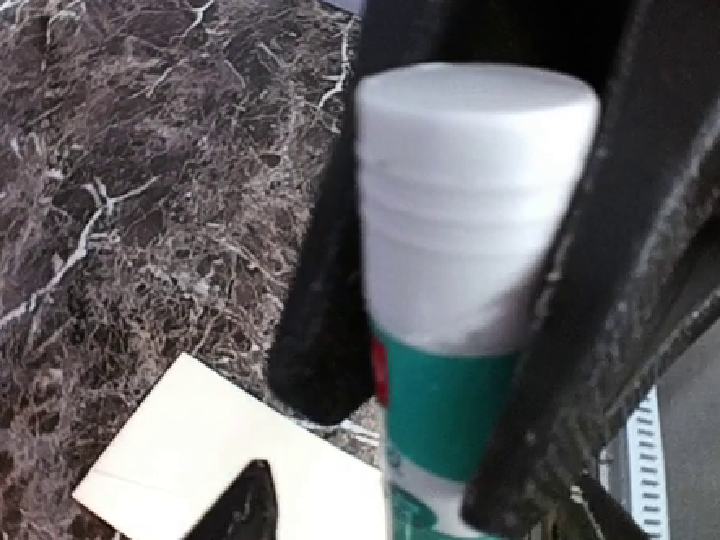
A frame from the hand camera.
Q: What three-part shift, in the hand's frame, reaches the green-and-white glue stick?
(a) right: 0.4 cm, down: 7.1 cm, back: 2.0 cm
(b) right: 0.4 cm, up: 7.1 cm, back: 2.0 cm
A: b
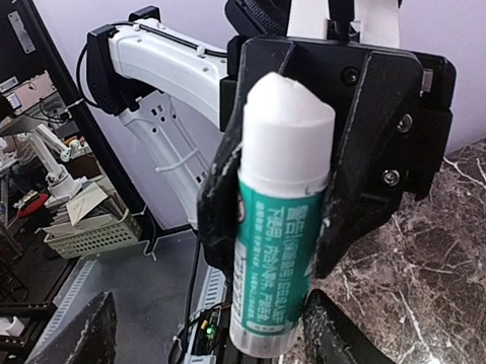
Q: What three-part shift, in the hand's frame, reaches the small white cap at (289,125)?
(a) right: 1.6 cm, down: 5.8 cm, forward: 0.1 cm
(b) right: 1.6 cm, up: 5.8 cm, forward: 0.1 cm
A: b
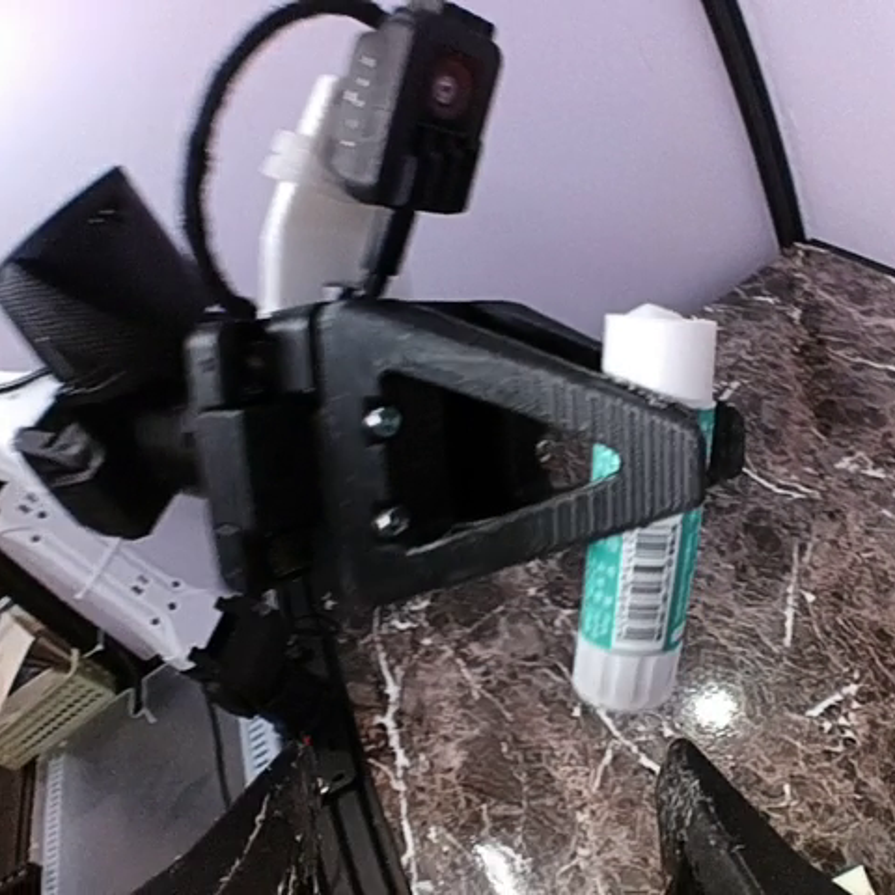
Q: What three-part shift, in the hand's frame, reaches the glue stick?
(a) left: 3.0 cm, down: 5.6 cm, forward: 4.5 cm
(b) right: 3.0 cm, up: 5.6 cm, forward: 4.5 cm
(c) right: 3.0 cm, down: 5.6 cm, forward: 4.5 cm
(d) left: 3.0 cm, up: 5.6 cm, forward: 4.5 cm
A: b
